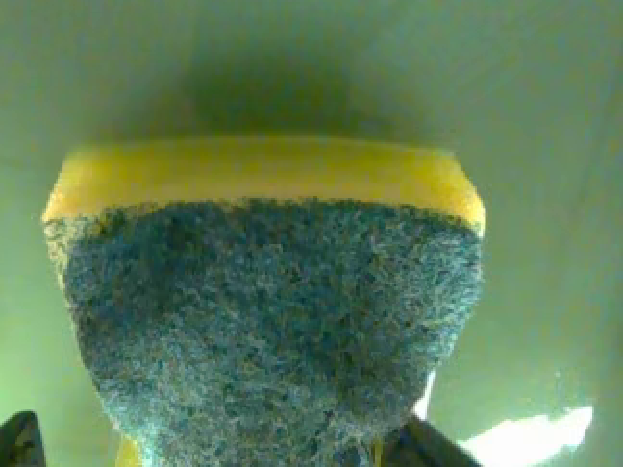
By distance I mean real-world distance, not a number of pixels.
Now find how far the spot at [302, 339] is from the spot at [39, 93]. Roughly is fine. About 52 mm
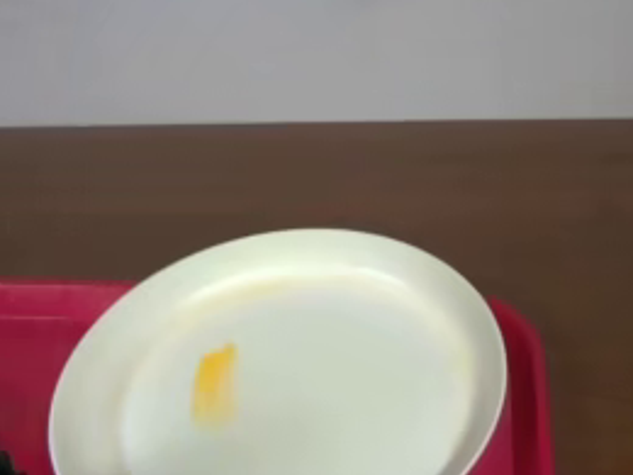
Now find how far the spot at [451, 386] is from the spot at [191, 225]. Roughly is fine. About 234 mm
